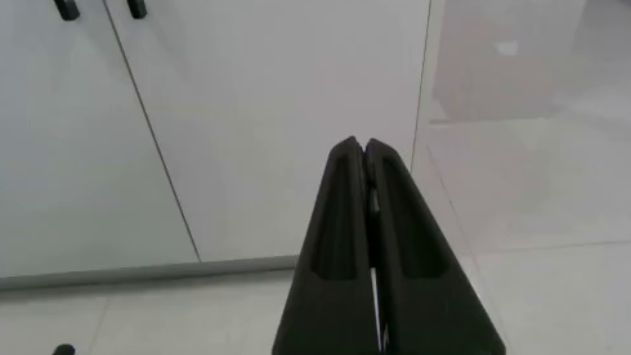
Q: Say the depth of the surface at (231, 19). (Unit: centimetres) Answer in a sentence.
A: Along the camera's viewing axis, the surface at (231, 19) is 50.6 centimetres out.
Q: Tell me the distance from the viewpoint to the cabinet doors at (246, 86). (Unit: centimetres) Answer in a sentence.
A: The camera sees the cabinet doors at (246, 86) at a depth of 56.7 centimetres.
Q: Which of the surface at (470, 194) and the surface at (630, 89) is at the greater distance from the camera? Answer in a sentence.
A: Between the surface at (470, 194) and the surface at (630, 89), the more distant from the lens is the surface at (630, 89).
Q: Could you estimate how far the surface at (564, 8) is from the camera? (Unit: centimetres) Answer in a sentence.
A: The surface at (564, 8) has a depth from the camera of 106.2 centimetres.
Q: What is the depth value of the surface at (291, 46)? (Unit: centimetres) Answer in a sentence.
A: The surface at (291, 46) appears at a camera distance of 53.2 centimetres.
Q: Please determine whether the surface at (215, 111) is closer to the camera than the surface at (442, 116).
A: Yes
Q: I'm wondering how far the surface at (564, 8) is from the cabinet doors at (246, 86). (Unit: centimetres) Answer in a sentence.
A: distance from the cabinet doors at (246, 86) to the surface at (564, 8) is roughly 95.9 centimetres
